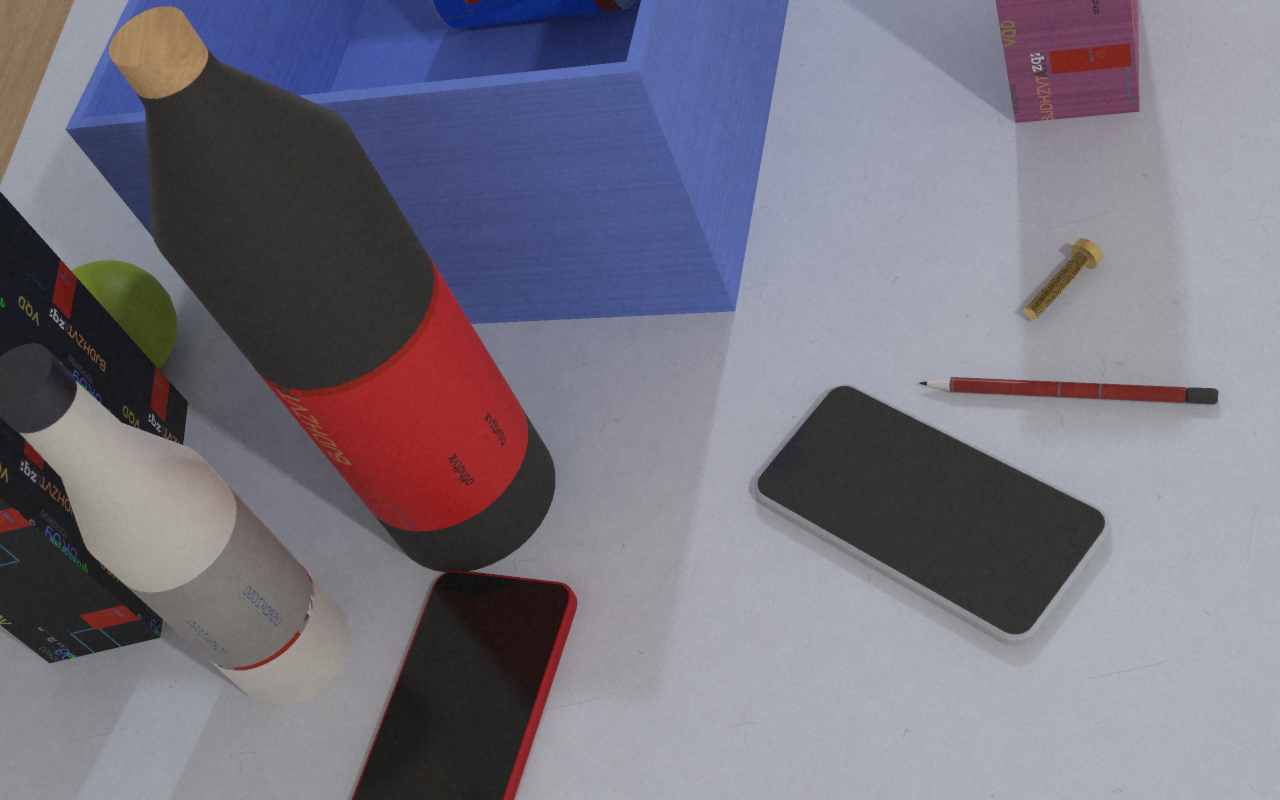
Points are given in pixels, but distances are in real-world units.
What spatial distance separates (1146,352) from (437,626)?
13.86 inches

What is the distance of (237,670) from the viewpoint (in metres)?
0.746

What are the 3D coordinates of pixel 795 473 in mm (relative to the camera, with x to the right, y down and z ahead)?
(72, 34, 757)

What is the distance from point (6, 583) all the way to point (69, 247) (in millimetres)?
318

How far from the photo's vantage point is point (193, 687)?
0.799 meters

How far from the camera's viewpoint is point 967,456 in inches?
28.93

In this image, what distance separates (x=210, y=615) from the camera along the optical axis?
706mm

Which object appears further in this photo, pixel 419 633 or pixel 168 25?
pixel 419 633

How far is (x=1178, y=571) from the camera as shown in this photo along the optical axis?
682 millimetres

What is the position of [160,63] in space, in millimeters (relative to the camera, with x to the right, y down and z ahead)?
(-167, -117, 569)

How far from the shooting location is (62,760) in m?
0.797

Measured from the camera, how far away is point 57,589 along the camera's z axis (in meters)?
0.779

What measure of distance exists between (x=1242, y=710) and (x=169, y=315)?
0.593m

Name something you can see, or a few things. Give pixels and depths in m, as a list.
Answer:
- phone (934,513): 0.723 m
- bolt (1065,276): 0.773 m

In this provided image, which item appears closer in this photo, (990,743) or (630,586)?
(990,743)

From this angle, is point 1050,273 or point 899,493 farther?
point 1050,273

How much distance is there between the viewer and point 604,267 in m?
0.823

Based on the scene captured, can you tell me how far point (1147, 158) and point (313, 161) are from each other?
1.401 feet
